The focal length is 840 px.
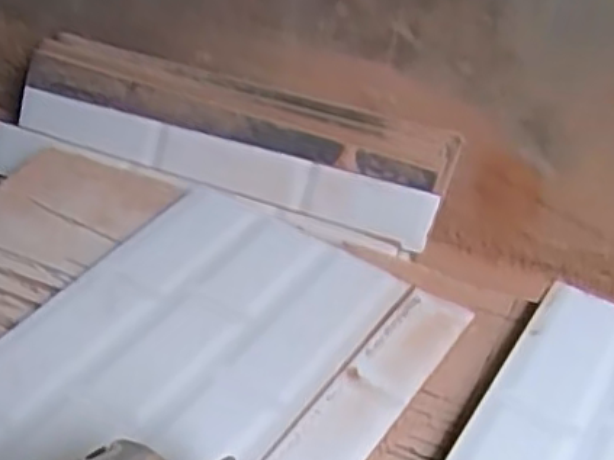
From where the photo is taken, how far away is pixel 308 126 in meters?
0.74

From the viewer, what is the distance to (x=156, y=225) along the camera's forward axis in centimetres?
66.7

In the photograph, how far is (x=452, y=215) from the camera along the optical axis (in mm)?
787

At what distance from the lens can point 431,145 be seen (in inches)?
28.69

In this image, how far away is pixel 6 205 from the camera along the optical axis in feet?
2.20

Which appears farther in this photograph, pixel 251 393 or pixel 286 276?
pixel 286 276

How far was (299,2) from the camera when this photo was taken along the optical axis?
72.3cm

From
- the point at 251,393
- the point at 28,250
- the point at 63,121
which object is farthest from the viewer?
the point at 63,121

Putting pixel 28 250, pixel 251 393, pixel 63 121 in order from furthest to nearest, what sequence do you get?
pixel 63 121
pixel 28 250
pixel 251 393

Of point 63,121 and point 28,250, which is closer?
point 28,250

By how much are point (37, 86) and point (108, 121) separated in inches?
3.19

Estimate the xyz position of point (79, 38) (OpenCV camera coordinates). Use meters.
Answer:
(-0.213, -0.177, 0.790)

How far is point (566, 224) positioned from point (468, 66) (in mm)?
158

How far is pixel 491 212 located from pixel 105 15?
384 mm

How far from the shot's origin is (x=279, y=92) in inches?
30.02

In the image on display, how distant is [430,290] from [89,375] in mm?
262

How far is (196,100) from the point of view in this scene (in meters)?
0.75

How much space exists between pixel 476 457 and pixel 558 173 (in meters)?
0.28

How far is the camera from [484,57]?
2.255 feet

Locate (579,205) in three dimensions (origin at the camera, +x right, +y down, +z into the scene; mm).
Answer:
(216, -16, 727)

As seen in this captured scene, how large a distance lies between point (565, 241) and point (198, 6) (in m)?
0.37

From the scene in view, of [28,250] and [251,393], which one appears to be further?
[28,250]

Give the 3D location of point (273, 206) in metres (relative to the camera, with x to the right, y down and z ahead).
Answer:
(-0.030, -0.019, 0.723)
